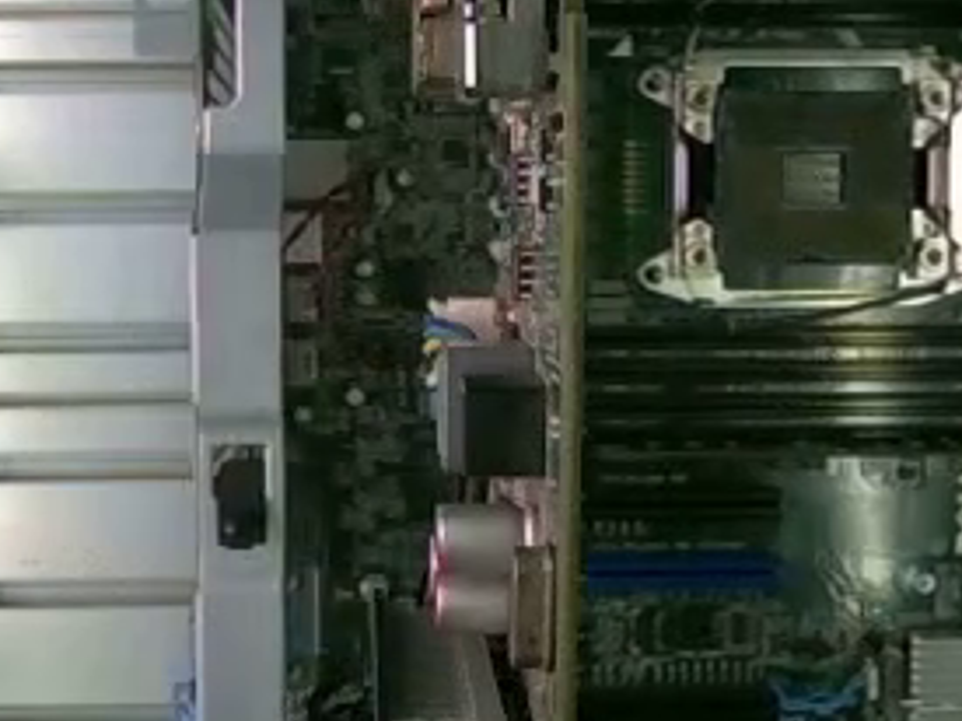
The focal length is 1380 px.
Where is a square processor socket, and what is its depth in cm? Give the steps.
Location: (806, 201)
Endpoints: (676, 178), (939, 178)
Apparent size = 939 − 676 = 263 px
Actual size ≈ 7.7 cm
Depth = focal length × actual size ÷ apparent size = 1380 × 7.7 ÷ 263 = 40.4 cm
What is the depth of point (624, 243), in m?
0.404
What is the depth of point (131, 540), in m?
0.427
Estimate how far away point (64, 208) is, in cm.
42.1
